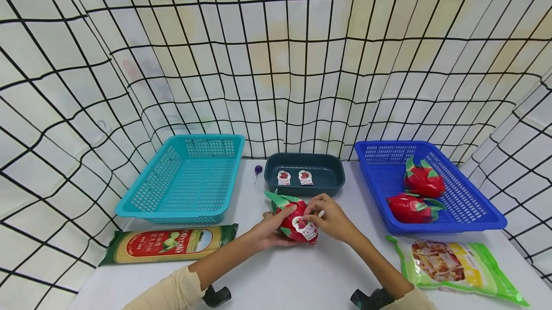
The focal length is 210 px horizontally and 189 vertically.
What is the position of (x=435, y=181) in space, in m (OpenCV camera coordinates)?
(0.405, 0.083, 0.569)

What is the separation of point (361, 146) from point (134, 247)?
68.4 centimetres

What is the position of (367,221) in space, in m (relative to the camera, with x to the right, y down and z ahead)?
(0.225, 0.203, 0.579)

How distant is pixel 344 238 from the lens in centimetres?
40.8

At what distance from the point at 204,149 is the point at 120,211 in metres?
0.33

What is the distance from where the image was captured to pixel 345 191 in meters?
0.66

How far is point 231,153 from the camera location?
2.498ft

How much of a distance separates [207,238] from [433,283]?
50.7 cm

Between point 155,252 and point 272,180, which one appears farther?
point 272,180

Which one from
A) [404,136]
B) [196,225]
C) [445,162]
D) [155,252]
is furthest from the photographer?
[404,136]

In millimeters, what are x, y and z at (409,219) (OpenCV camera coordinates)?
(299, 174, 506)

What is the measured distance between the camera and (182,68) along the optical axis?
56.3 centimetres

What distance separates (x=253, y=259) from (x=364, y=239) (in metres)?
0.26

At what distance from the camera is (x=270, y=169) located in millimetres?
692

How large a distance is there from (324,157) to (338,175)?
0.292 ft

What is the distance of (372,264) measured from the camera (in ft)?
1.26

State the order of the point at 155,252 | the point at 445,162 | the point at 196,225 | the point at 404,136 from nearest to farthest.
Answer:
the point at 155,252, the point at 196,225, the point at 445,162, the point at 404,136

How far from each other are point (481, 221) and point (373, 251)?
0.33 meters

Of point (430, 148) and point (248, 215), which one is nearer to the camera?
point (248, 215)

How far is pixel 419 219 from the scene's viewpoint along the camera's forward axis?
1.668ft

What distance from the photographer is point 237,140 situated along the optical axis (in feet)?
2.37

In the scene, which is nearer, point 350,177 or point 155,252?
point 155,252

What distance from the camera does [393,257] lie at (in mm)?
507
